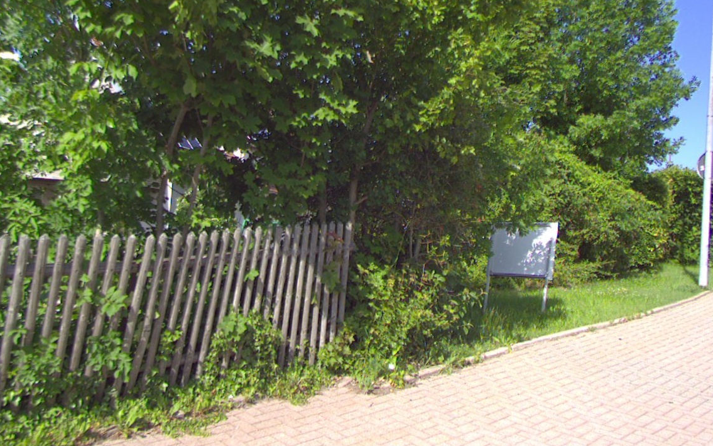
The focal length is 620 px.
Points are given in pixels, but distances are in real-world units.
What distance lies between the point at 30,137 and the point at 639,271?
14.9m

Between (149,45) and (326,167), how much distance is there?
79.2 inches

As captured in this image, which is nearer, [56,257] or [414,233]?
[56,257]

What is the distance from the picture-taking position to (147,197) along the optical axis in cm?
453

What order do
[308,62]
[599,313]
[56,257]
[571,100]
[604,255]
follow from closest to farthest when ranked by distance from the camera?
[56,257], [308,62], [599,313], [604,255], [571,100]

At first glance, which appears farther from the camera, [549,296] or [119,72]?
[549,296]

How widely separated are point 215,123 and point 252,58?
0.49 meters

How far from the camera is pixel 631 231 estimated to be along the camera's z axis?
13.7 meters

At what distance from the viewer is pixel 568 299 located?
32.2ft

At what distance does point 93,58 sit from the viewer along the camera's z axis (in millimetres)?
3713

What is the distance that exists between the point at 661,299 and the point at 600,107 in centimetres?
630

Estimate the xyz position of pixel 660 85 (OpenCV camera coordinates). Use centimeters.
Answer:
(628, -274, 1342)

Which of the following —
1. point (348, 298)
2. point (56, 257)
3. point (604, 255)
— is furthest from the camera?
point (604, 255)

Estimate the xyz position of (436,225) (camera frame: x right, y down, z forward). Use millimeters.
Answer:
(733, 25, 5874)

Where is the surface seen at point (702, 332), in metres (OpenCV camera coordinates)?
(4.39, 1.34, 8.30)

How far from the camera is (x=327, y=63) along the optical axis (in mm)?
4190

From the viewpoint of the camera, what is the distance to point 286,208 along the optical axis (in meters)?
5.61

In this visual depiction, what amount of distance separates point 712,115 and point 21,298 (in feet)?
46.1

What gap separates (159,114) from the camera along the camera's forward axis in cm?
458

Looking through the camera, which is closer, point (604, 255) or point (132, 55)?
point (132, 55)

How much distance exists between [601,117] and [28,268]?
43.5 feet

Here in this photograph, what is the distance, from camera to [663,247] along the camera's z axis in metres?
16.3

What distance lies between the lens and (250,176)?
15.3ft
